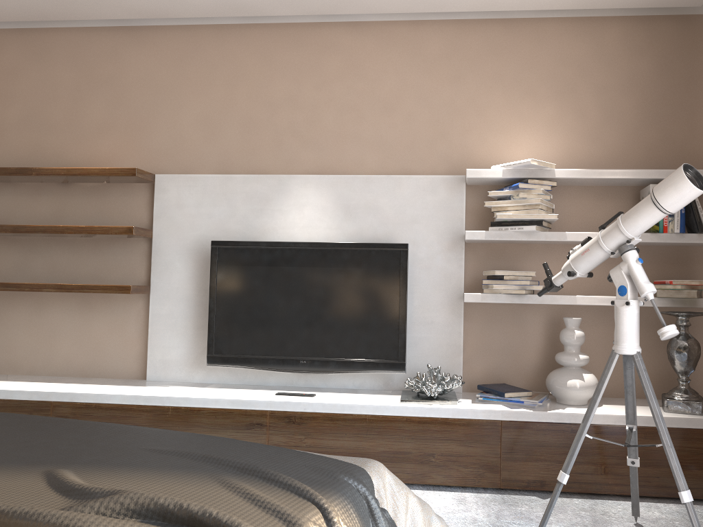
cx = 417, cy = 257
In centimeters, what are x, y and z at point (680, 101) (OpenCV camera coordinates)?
(144, -85, 332)

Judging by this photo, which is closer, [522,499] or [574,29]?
[522,499]

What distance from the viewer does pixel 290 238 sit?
3.44 meters

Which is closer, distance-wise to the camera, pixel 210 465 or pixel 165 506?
pixel 165 506

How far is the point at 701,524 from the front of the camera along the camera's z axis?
2516 mm

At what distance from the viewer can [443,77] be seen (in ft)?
11.3

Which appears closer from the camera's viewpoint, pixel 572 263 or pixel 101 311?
pixel 572 263

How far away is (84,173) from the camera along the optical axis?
3.38 meters

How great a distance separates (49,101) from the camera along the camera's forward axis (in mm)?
3670

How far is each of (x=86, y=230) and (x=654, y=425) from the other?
3.13m

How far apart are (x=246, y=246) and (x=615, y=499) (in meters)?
2.26

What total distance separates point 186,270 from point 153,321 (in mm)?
351

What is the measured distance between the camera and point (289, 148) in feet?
11.5

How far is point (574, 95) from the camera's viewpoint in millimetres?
3373

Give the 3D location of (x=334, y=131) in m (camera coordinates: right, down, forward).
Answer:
(-0.48, -0.73, 3.49)

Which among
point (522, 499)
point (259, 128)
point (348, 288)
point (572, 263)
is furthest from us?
point (259, 128)

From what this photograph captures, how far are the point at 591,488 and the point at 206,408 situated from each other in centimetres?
191

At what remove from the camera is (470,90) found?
3429 mm

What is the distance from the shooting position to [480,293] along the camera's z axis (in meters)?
3.15

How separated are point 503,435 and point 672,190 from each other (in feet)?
4.69

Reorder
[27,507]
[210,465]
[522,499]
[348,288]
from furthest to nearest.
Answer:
[348,288]
[522,499]
[210,465]
[27,507]

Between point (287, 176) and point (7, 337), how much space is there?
1964mm

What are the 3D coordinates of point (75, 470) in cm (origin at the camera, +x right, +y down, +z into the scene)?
(-59, 37, 104)
